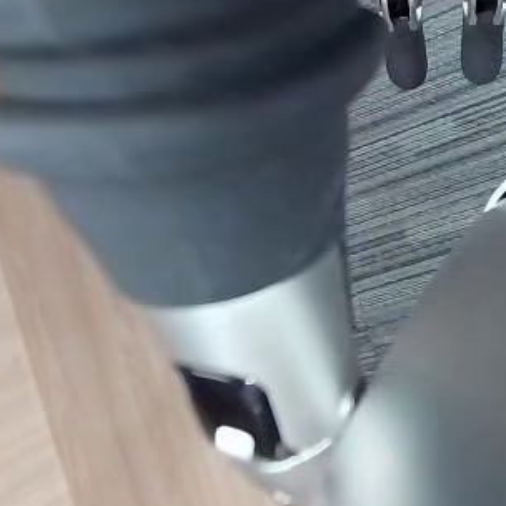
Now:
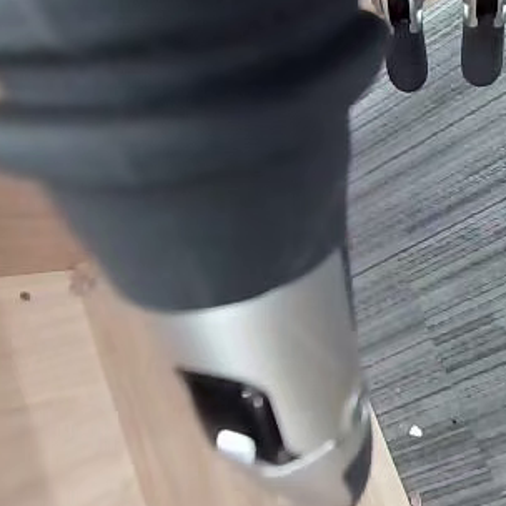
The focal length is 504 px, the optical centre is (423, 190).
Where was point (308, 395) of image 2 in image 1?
moved
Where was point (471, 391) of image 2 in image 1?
[374, 301]
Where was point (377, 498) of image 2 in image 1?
hidden
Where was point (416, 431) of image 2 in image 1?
hidden
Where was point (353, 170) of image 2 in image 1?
hidden
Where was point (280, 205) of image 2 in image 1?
on the gripper
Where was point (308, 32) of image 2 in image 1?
on the gripper
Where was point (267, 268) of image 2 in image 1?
on the gripper
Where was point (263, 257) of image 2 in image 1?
on the gripper
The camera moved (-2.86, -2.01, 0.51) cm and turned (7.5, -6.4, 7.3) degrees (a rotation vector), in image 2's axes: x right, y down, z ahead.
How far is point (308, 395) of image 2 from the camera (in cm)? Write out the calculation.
Match in image 1: it moved, so can't triangulate
Estimated depth ≈ 7.5 cm
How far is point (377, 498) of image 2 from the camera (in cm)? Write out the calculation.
Match in image 1: hidden, so can't triangulate
Estimated depth ≈ 59.9 cm
